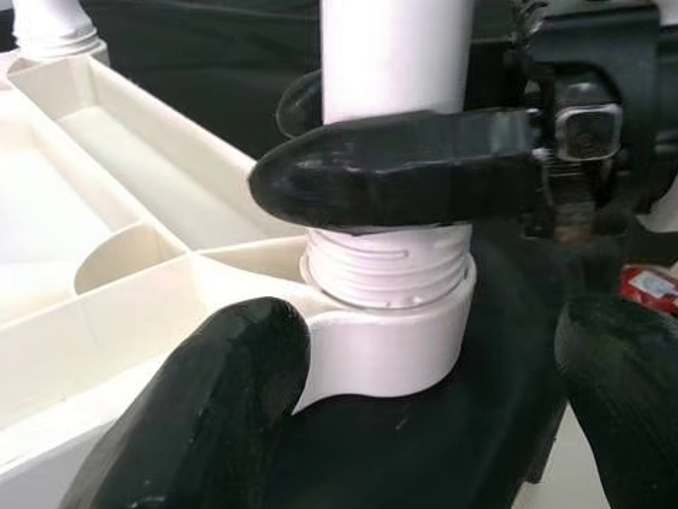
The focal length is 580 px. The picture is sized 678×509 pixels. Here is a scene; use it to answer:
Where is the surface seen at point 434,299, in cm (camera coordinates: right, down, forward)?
(2.6, 1.2, 15.5)

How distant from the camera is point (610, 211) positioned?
0.410ft

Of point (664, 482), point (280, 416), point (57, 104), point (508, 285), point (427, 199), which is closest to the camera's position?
point (664, 482)

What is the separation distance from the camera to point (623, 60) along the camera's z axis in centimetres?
11.1

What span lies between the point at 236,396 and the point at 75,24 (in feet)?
1.150

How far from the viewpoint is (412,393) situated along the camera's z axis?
0.172 m

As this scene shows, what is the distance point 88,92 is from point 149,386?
31.4 cm

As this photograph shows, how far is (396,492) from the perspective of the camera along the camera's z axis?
147 mm

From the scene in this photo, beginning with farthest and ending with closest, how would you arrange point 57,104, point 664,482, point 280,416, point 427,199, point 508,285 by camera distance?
point 57,104, point 508,285, point 427,199, point 280,416, point 664,482

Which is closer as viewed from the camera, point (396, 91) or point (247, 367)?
point (247, 367)

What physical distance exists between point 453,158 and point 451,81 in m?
0.023

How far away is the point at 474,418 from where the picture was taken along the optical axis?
6.53 inches

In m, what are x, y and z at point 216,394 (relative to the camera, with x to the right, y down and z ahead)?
(-0.014, 0.016, 0.067)

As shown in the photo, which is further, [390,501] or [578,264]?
[578,264]

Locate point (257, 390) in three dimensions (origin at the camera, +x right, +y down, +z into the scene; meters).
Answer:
(-0.011, 0.018, 0.076)

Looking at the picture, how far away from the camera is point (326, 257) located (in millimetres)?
152

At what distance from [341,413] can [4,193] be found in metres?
0.180

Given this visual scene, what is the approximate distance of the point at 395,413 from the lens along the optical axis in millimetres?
168

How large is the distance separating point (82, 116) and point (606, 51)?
0.295m

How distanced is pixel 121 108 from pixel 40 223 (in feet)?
0.363

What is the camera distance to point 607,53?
112mm

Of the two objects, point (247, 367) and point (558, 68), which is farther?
point (558, 68)

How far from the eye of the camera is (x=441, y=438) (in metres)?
0.160
